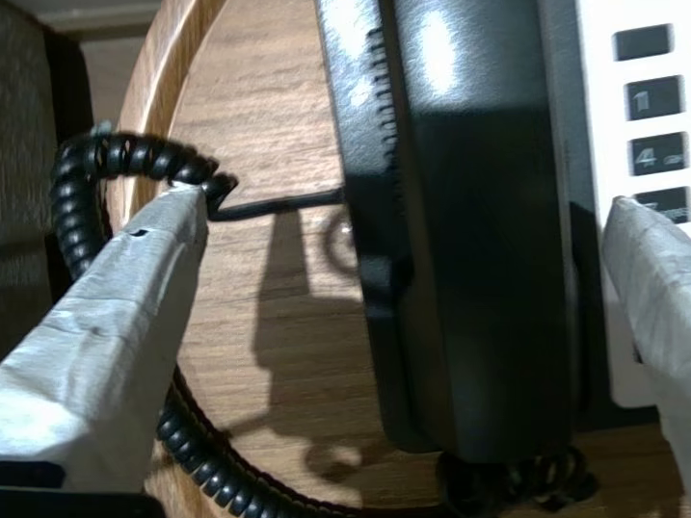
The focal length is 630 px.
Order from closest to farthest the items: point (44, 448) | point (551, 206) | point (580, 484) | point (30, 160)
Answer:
1. point (44, 448)
2. point (551, 206)
3. point (580, 484)
4. point (30, 160)

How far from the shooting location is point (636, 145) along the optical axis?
163mm

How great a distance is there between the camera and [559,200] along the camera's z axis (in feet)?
0.462

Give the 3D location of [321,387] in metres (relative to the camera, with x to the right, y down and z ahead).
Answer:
(-0.008, 0.048, 0.237)

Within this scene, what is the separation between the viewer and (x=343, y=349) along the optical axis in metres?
0.234

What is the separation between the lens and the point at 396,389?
0.624 feet

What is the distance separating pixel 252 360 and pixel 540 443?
0.116 meters

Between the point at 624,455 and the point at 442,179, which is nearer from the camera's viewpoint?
the point at 442,179

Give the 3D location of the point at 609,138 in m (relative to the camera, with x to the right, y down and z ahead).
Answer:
(0.070, -0.032, 0.164)

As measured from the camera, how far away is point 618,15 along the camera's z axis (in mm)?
157

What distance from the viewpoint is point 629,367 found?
178 millimetres

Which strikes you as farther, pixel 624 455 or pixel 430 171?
pixel 624 455

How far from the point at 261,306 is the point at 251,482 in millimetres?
62

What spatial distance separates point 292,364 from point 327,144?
0.272ft

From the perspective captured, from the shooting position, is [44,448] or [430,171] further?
[430,171]

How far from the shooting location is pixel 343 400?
23.5 centimetres

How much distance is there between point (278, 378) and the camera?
0.238 m

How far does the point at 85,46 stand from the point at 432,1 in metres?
0.829

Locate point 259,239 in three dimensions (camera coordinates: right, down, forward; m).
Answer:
(-0.030, -0.007, 0.228)

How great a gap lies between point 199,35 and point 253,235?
0.073 metres

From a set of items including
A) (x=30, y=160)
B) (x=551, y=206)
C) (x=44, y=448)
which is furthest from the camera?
(x=30, y=160)

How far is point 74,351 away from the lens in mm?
94
